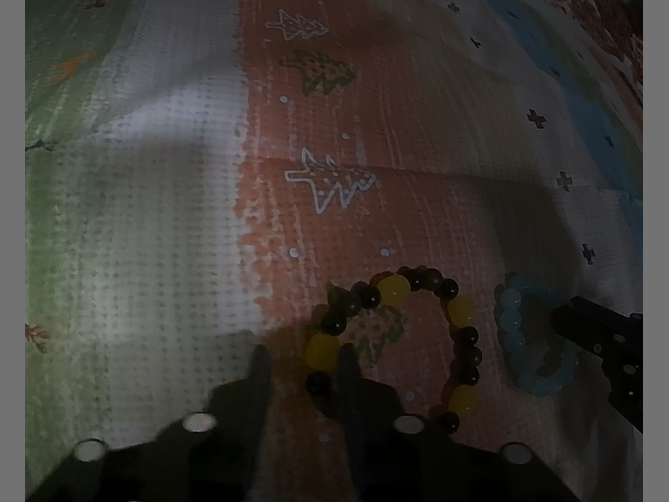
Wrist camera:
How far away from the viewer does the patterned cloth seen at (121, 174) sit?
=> About 12.8 cm from the camera.
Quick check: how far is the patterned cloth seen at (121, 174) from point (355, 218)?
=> Roughly 10.3 cm in a straight line.
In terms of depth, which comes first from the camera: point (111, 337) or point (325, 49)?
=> It's point (111, 337).
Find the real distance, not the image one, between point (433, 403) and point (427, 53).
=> Looks like 23.3 cm.
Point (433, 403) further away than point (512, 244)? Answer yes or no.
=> No
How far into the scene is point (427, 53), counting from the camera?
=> About 23.5 cm from the camera.
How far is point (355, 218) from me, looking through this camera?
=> The camera is 15.9 cm from point (355, 218).
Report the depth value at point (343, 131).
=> Looks like 18.1 cm.
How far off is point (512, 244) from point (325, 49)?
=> Close to 15.7 cm.
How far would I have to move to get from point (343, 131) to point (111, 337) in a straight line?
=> Close to 14.4 cm.
